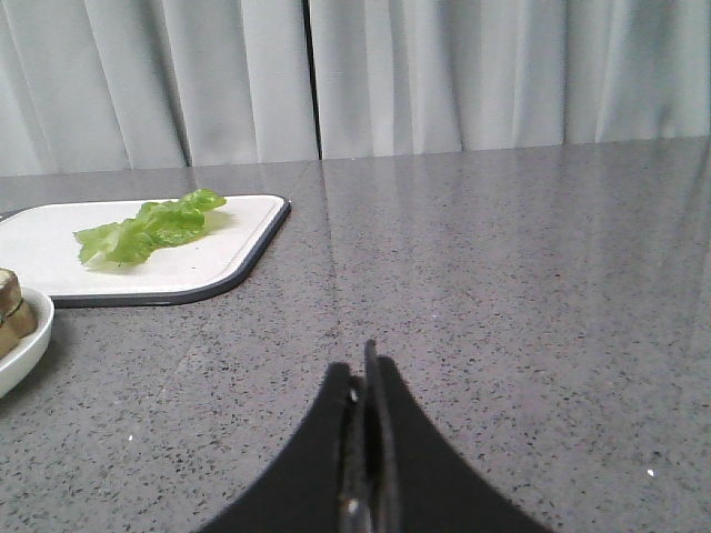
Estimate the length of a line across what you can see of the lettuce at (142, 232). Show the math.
True size ≈ 13.7 cm
Endpoints: (80, 259), (223, 198)
Size in pixels = sqrt((223 - 80)^2 + (259 - 198)^2) = 155 px
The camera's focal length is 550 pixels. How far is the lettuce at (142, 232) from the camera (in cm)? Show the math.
Depth = focal length * true size / size in pixels = 550 * 13.7 / 155 = 48.6 cm
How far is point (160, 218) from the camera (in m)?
0.49
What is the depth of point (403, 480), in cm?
7.1
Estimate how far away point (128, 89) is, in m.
0.76
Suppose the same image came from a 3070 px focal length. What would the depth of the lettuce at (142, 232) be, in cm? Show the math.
Depth = focal length * true size / size in pixels = 3070 * 13.7 / 155 = 271.3 cm
